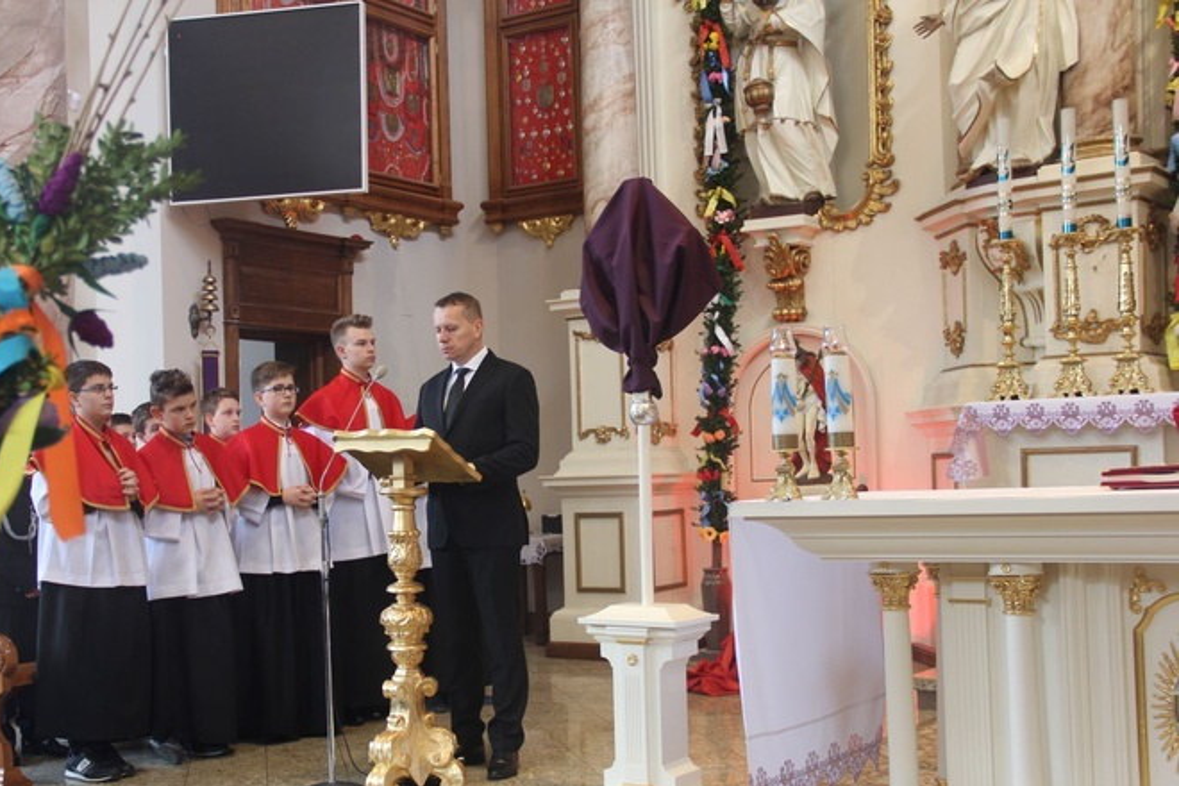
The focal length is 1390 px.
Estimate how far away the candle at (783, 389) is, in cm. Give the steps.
Opposite edges: (782, 328), (786, 451)
Actual span ≈ 36.0 cm
Span in pixels = √((786 − 782)² + (451 − 328)²) = 123 px
Distance from the camera = focal length × actual span / span in pixels = 1390 × 36.0 / 123 = 406.8 cm
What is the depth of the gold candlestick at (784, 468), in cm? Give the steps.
Opposite edges: (782, 434), (785, 501)
Actual span ≈ 18.3 cm
Span in pixels = √((785 − 782)² + (501 − 434)²) = 67 px
Distance from the camera = focal length × actual span / span in pixels = 1390 × 18.3 / 67 = 379.7 cm
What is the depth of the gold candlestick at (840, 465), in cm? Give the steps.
Opposite edges: (841, 432), (841, 499)
Actual span ≈ 18.3 cm
Span in pixels = 499 − 432 = 67 px
Distance from the camera = focal length × actual span / span in pixels = 1390 × 18.3 / 67 = 379.7 cm
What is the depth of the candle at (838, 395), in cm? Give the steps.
Opposite edges: (834, 329), (841, 448)
Actual span ≈ 33.8 cm
Span in pixels = √((841 − 834)² + (448 − 329)²) = 119 px
Distance from the camera = focal length × actual span / span in pixels = 1390 × 33.8 / 119 = 394.8 cm
